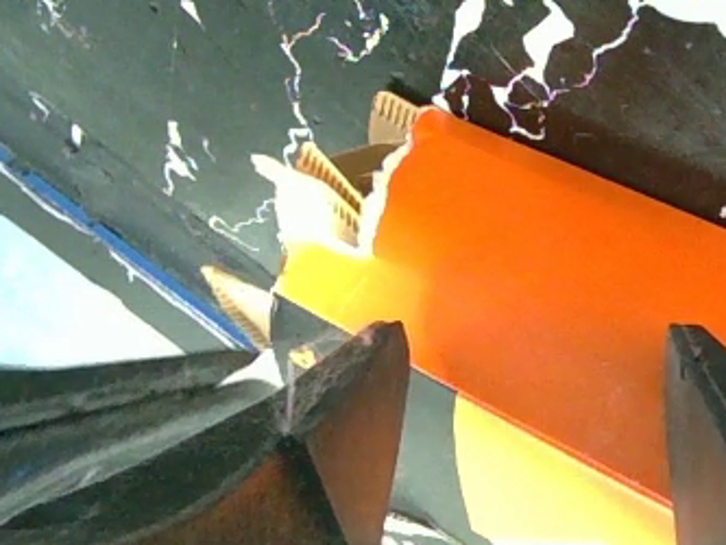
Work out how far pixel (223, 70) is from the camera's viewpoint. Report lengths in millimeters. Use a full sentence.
The z-distance from the camera to pixel (223, 70) is 241 millimeters.

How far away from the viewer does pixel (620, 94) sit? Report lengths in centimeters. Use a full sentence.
Pixel (620, 94) sits 16.1 centimeters from the camera.

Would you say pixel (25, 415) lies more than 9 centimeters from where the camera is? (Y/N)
Y

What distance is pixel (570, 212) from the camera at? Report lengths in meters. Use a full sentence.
Along the camera's viewing axis, pixel (570, 212) is 0.171 meters out.

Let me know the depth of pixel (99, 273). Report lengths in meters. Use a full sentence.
From where the picture was taken, pixel (99, 273) is about 0.416 meters away.

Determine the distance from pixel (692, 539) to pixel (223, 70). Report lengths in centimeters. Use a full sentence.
The straight-line distance between pixel (692, 539) and pixel (223, 70) is 17.3 centimeters.

